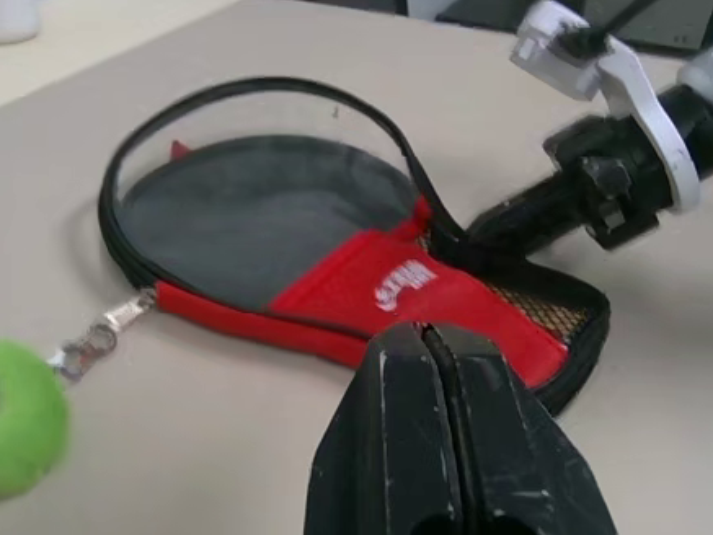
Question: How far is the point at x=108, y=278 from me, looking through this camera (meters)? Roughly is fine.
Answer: 0.33 meters

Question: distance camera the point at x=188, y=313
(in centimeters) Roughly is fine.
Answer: 30 centimeters

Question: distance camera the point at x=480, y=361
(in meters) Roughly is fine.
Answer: 0.08 meters

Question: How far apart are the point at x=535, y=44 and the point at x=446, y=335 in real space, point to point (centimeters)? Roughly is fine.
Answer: 24 centimeters

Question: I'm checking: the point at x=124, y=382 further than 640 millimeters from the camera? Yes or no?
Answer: no

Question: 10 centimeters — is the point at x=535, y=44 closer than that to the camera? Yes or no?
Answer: no

